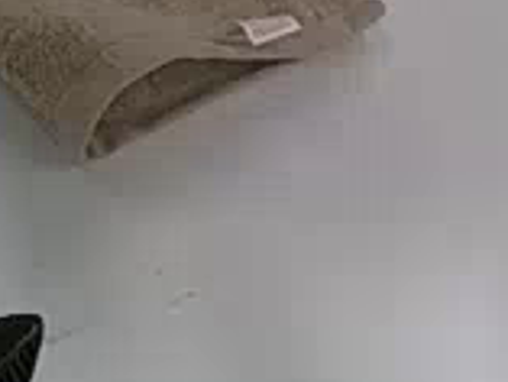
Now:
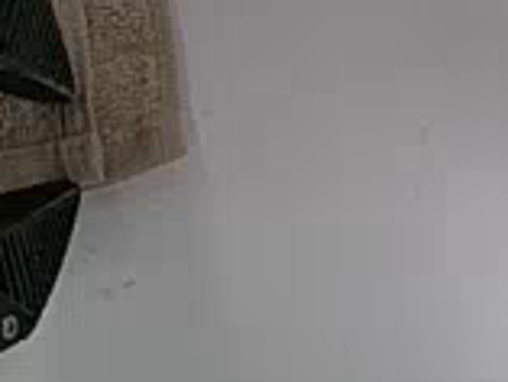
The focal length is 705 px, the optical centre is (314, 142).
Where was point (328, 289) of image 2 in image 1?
[339, 286]
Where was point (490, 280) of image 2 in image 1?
[461, 268]
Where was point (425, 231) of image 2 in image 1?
[405, 235]
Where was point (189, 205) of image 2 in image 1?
[224, 230]
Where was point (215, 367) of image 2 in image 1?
[262, 354]
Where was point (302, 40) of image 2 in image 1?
[288, 102]
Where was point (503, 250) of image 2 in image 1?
[466, 245]
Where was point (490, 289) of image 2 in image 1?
[462, 276]
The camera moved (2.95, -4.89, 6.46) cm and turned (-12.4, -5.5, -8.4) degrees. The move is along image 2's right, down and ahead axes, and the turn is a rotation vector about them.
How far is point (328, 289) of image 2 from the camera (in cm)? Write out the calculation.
Match in image 1: (339, 286)
Lens distortion: small
Corrected for the turn = (339, 286) rotated by (12.4, 5.5, 8.4) degrees = (396, 139)
Disparity in y = 139 - 289 = -150 px
Pixels from centre = 139 - 142 = -3 px
Depth = (focal length * move down - pixels from centre * move ahead) / disparity = (705 * (-4.89) - (-3) * 6.46) / (-150) = (-3447.45 - (-19.38)) / (-150) = -3428.07 / (-150) = 22.9 cm
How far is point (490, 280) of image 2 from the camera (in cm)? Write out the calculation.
Match in image 1: (461, 268)
Lens distortion: small
Corrected for the turn = (461, 268) rotated by (12.4, 5.5, 8.4) degrees = (521, 141)
Disparity in y = 141 - 280 = -139 px
Pixels from centre = 141 - 142 = -1 px
Depth = (focal length * move down - pixels from centre * move ahead) / disparity = (705 * (-4.89) - (-1) * 6.46) / (-139) = (-3447.45 - (-6.46)) / (-139) = -3440.99 / (-139) = 24.8 cm
